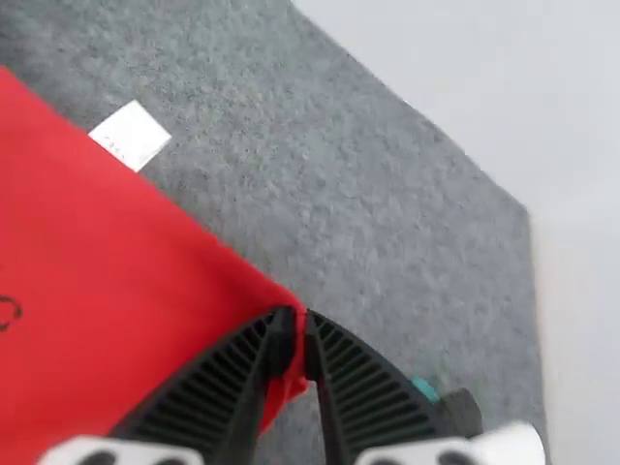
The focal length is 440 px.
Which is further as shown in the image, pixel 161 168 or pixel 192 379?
pixel 161 168

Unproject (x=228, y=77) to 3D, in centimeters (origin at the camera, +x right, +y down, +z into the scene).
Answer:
(-6.0, -10.3, 29.0)

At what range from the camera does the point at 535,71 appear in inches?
15.88

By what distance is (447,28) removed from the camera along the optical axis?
0.384 metres

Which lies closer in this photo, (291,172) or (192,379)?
(192,379)

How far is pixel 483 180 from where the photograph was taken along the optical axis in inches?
19.24

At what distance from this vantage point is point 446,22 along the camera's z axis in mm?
380

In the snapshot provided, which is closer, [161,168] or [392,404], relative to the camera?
[392,404]

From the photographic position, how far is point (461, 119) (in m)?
0.467

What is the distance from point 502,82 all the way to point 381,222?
0.197 metres

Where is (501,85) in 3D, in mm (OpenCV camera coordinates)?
(177, -143, 425)

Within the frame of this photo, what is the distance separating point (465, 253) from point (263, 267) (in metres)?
0.235

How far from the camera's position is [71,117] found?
0.218m

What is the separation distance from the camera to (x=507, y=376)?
411mm

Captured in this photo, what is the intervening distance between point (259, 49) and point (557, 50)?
0.260 m

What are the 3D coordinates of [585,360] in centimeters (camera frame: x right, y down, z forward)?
(27.4, 13.2, 45.1)

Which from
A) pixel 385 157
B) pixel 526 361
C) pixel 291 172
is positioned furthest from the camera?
pixel 526 361

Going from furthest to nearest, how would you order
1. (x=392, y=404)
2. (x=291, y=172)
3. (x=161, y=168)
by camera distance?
(x=291, y=172) → (x=161, y=168) → (x=392, y=404)

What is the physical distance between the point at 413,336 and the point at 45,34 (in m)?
0.305

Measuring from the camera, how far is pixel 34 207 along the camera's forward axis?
0.163m

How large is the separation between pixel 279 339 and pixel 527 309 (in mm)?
426

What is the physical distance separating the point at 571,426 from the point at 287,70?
42.9 cm

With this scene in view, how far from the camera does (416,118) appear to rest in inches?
16.95
